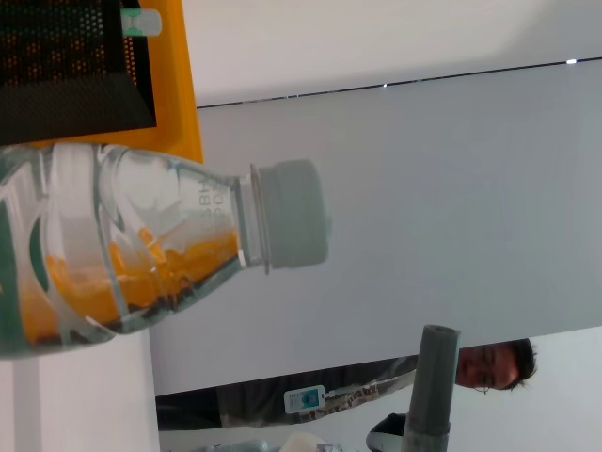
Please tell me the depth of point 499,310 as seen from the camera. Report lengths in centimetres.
Around 84.3 cm.
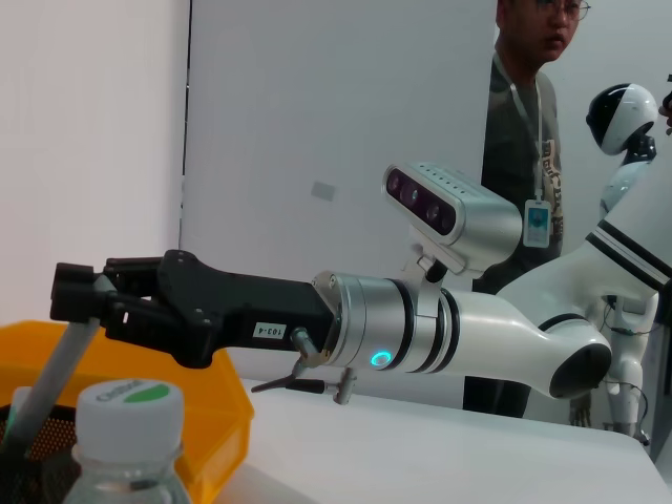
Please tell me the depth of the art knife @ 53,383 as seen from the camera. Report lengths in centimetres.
Around 35.4 cm.
